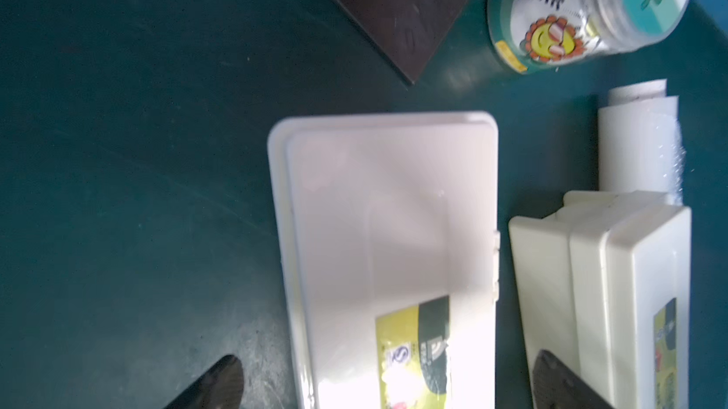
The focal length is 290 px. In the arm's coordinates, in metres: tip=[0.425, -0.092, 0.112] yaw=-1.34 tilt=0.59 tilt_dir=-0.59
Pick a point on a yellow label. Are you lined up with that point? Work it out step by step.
Yellow label: pixel (419, 367)
Going straight down, the gripper lands at: (378, 344)
Gap right in the image ≈ 0.017 m
Gap up in the image ≈ -0.013 m
Image right, in the arm's axes = (cos(yaw), sin(yaw)) = (cos(-1.34), sin(-1.34)) = (0.229, -0.973)
Image up, in the arm's axes = (-sin(yaw), cos(yaw)) = (0.973, 0.229)
Move = gap right × image right + gap up × image up = 0.017 × (0.229, -0.973) + (-0.013) × (0.973, 0.229) = (-0.009, -0.020) m
Goal = tip + move = (0.425, -0.092) + (-0.009, -0.020) = (0.416, -0.112) m
Length of the move = √((-0.009)² + (-0.020)²) = 0.022 m
Lined up (within 0.02 m)? 0.022 ≥ 0.02, so no
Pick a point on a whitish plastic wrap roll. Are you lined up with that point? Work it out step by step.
Whitish plastic wrap roll: pixel (641, 151)
Going straight down, the gripper lands at: (378, 344)
Gap right in the image ≈ 0.250 m
Gap up in the image ≈ 0.064 m
Image right, in the arm's axes = (cos(yaw), sin(yaw)) = (cos(-1.34), sin(-1.34)) = (0.229, -0.973)
Image up, in the arm's axes = (-sin(yaw), cos(yaw)) = (0.973, 0.229)
Move = gap right × image right + gap up × image up = 0.250 × (0.229, -0.973) + 0.064 × (0.973, 0.229) = (0.120, -0.229) m
Goal = tip + move = (0.425, -0.092) + (0.120, -0.229) = (0.545, -0.321) m
Length of the move = √(0.120² + (-0.229)²) = 0.259 m
Lined up (within 0.02 m)? 0.259 ≥ 0.02, so no
